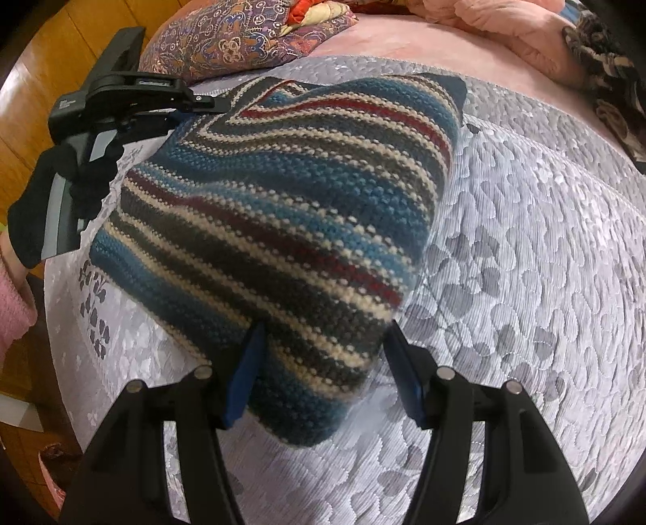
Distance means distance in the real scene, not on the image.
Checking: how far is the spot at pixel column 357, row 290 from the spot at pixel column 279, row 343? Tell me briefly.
I'd say 0.042 m.
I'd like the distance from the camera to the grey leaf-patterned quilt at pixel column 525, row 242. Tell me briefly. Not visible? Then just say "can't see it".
About 0.148 m.
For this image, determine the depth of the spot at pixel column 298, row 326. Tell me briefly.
Depth: 0.105 m.
